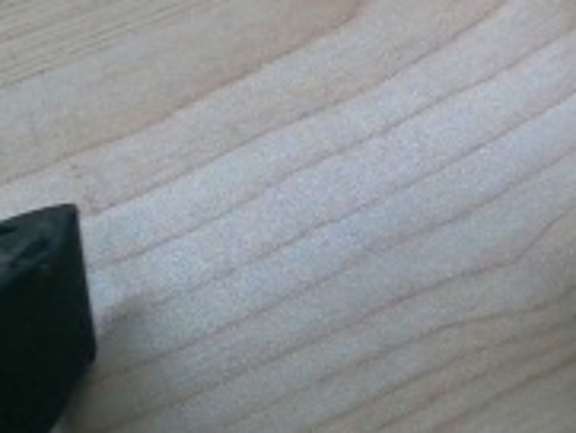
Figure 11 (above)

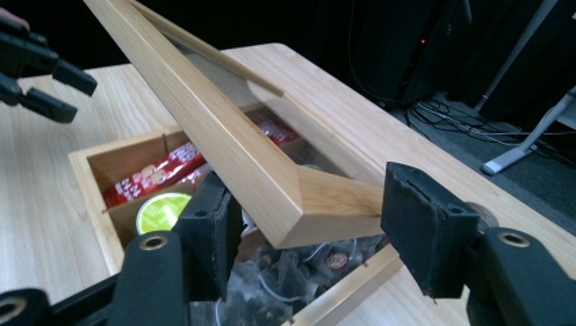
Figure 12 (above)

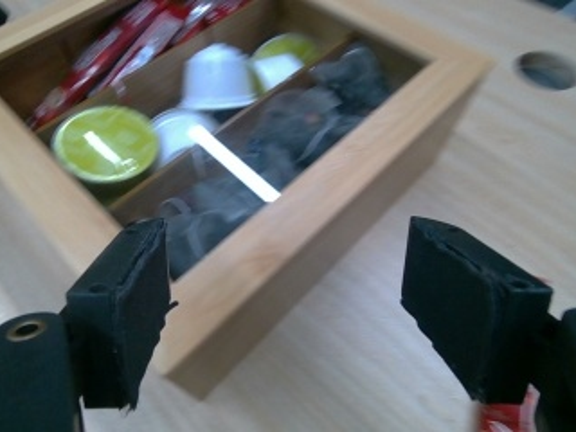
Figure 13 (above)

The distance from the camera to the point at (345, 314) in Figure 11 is 0.101 meters.
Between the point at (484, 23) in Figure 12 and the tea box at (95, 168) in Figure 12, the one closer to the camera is the tea box at (95, 168) in Figure 12.
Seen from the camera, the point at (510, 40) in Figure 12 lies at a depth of 1.677 meters.
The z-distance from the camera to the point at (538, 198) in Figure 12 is 1.415 meters.
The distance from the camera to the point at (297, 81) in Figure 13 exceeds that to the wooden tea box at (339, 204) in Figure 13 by 0.050 meters.
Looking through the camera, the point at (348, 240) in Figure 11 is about 0.107 meters away.
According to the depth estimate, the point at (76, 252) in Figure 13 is 0.154 meters from the camera.
